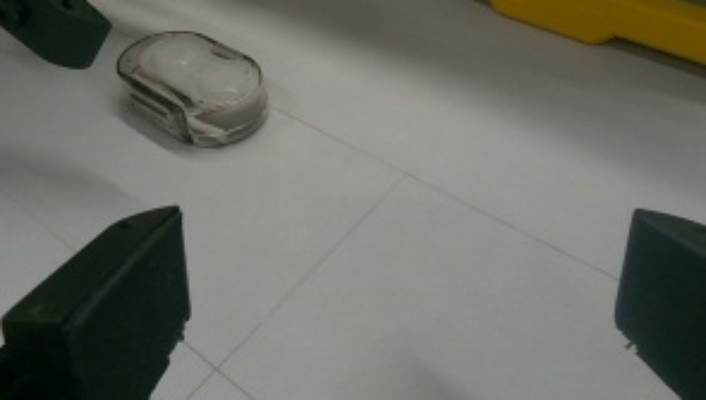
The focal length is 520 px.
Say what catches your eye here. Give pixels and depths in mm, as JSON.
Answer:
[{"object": "case", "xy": [192, 87], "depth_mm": 196}]

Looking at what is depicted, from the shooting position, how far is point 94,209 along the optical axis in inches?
6.93

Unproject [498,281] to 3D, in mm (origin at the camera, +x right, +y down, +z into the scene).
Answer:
(44, 25, 157)

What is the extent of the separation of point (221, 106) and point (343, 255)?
0.235ft

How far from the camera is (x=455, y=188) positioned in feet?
0.60

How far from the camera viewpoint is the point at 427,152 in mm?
195

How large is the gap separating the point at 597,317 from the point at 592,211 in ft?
0.14

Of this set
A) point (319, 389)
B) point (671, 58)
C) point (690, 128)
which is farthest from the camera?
point (671, 58)

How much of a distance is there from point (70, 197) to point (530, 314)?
15.5cm

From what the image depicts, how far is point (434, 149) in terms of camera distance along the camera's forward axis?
196mm

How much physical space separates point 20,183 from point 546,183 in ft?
0.61

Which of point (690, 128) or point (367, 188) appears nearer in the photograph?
point (367, 188)

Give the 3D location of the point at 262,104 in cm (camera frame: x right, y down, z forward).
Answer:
(-3.4, -3.6, 19.7)

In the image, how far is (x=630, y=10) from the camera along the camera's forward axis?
8.68 inches

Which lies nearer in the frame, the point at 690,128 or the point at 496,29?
the point at 690,128

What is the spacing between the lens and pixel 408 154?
194 mm

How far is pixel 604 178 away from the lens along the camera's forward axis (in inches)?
7.32

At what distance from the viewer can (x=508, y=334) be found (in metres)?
0.14
